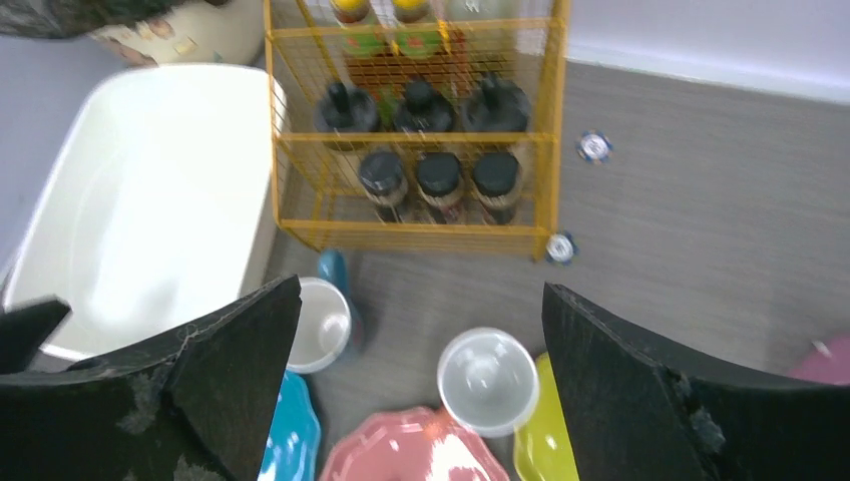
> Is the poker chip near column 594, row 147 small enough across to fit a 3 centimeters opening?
No
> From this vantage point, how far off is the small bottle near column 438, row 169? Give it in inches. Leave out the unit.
14.8
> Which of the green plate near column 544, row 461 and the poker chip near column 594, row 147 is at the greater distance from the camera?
poker chip
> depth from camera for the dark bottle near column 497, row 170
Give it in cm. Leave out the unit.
36.8
